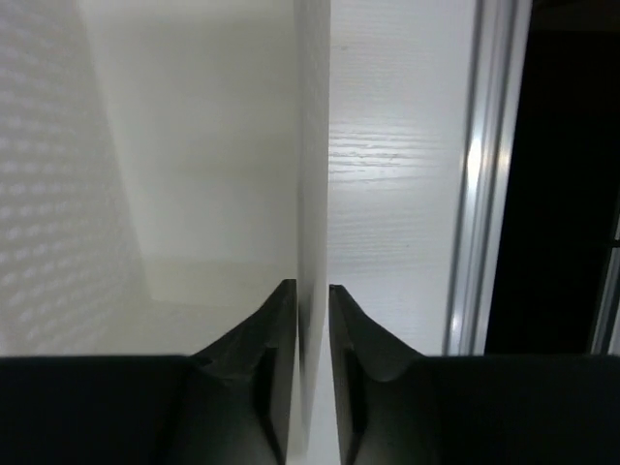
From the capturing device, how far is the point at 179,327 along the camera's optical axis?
25.2 centimetres

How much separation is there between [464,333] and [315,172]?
17.4cm

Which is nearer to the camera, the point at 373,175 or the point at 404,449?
the point at 404,449

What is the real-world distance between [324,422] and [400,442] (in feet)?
1.002

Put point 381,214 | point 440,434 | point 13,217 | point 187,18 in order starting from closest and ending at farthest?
point 440,434 < point 13,217 < point 187,18 < point 381,214

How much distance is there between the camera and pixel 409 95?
246mm

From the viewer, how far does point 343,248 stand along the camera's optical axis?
0.890ft

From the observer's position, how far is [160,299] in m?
0.261

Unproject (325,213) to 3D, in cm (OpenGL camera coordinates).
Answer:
(0.6, 1.6, -26.1)

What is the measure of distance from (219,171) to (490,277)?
212mm

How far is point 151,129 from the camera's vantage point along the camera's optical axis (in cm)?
23.7

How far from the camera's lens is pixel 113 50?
22.3 centimetres

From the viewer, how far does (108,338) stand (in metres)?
0.225

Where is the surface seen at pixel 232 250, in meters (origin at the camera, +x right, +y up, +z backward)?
(-0.057, -0.009, -0.257)

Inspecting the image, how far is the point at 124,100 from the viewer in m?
0.230

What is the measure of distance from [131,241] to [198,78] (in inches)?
4.38

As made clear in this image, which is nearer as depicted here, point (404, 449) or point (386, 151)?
point (404, 449)
